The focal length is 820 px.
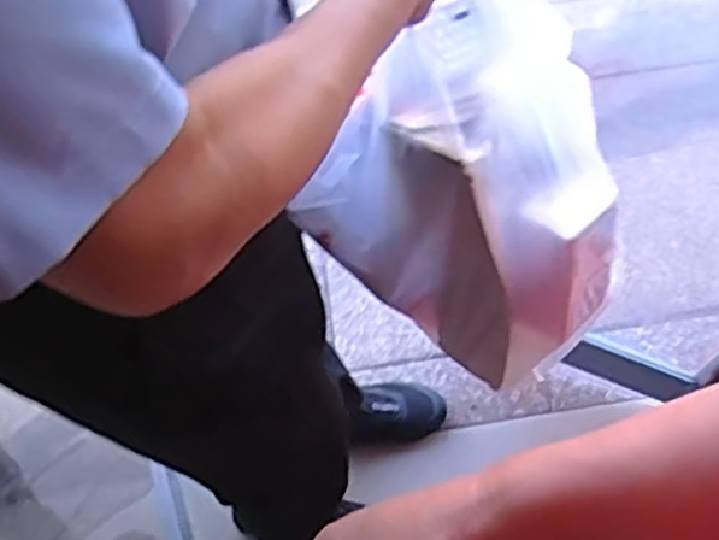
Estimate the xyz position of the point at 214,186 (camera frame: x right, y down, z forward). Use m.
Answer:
(-0.060, -0.035, 0.358)

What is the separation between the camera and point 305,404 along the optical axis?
828 millimetres

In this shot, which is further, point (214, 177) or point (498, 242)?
point (498, 242)

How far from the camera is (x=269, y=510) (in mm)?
1054

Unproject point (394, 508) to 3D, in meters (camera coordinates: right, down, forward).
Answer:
(0.018, 0.118, 0.400)

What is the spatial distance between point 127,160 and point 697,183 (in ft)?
5.26

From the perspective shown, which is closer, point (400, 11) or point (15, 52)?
point (15, 52)

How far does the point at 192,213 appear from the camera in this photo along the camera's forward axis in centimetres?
35.1

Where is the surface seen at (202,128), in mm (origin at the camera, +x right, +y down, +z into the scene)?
(-64, -59, 355)

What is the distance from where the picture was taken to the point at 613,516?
382 millimetres

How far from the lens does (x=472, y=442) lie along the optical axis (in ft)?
4.76

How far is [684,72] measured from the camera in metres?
1.84

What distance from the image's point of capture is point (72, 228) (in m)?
0.30

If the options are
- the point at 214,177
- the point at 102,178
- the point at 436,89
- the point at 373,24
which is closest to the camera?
the point at 102,178

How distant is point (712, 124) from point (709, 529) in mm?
1582

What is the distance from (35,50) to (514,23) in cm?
57.6

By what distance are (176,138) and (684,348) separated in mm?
1382

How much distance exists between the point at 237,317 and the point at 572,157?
33.9 centimetres

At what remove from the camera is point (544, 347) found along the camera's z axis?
84.8 cm

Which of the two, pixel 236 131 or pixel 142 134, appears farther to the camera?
pixel 236 131

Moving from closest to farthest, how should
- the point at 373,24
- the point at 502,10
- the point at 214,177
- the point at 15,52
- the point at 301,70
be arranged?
the point at 15,52, the point at 214,177, the point at 301,70, the point at 373,24, the point at 502,10

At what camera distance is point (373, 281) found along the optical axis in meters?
0.84

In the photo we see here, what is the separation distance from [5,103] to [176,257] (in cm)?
10.3
